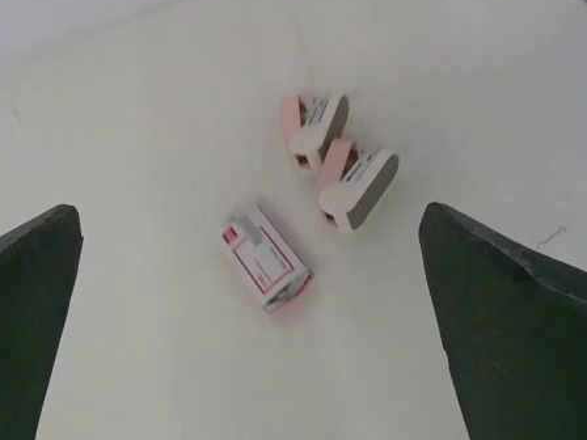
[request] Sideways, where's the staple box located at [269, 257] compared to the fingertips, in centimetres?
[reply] right: 1.1 cm
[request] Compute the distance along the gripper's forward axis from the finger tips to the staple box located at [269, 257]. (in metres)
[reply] about 0.100 m
